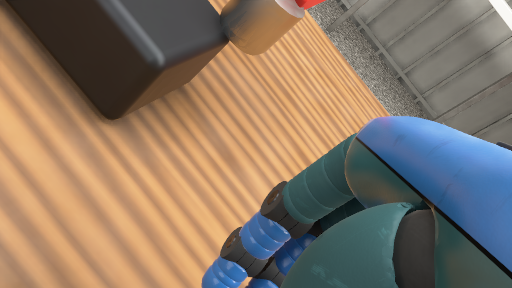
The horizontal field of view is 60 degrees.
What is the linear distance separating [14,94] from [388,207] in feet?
0.671

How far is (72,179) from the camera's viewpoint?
222 mm

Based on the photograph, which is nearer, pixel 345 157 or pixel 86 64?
pixel 345 157

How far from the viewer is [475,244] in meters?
0.067

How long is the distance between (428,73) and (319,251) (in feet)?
11.604

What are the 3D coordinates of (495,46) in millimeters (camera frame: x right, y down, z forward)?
(1673, -681, 3091)

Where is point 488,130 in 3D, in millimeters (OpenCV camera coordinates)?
(1750, -102, 3329)

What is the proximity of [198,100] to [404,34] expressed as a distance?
3.251 m

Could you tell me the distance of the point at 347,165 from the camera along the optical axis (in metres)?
0.123

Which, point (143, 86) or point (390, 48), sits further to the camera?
point (390, 48)

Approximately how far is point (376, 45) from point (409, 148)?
3.509m

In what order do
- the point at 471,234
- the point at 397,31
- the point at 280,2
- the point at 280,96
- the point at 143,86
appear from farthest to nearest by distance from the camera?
the point at 397,31
the point at 280,96
the point at 280,2
the point at 143,86
the point at 471,234

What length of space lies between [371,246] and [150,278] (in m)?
0.165

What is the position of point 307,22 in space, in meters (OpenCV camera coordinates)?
(0.067, -0.157, 0.573)

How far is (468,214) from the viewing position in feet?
0.236

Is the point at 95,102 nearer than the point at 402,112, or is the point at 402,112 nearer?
the point at 95,102

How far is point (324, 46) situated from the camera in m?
0.570

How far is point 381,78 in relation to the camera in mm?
3167

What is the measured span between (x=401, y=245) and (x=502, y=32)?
348.9cm

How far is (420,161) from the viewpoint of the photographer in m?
0.095

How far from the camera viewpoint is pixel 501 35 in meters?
3.052

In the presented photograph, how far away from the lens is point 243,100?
369mm

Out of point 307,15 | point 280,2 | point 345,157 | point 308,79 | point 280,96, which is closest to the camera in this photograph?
point 345,157
